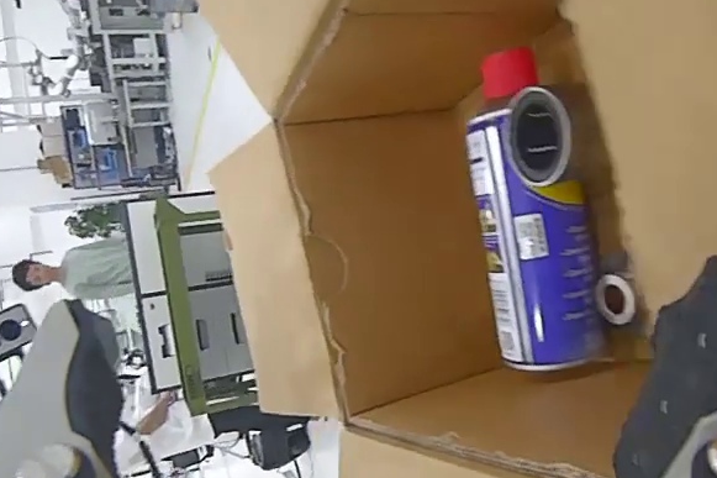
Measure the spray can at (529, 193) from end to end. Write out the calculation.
True size ≈ 19.3 cm
Endpoints: (506, 51), (559, 368)
Size in pixels = √((559 - 506)² + (368 - 51)²) = 321 px
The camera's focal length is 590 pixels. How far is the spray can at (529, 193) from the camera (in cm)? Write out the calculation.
Distance from the camera = focal length · true size / size in pixels = 590 · 19.3 / 321 = 35.5 cm
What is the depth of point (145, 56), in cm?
565.5
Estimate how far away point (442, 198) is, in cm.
47.1
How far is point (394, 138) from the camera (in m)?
0.463
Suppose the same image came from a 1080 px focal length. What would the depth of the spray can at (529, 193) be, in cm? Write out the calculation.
Distance from the camera = focal length · true size / size in pixels = 1080 · 19.3 / 321 = 64.9 cm
